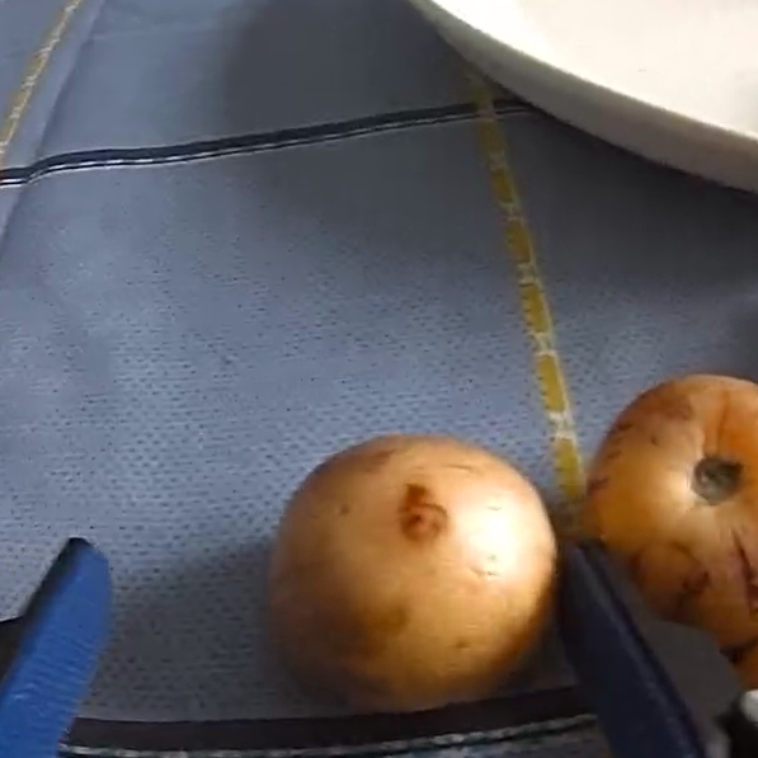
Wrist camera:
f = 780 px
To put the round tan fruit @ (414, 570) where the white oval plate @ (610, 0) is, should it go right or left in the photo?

right

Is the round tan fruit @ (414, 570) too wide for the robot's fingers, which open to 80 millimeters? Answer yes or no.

no

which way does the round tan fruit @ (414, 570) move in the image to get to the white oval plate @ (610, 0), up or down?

up

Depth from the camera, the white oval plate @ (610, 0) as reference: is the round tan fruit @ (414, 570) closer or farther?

closer

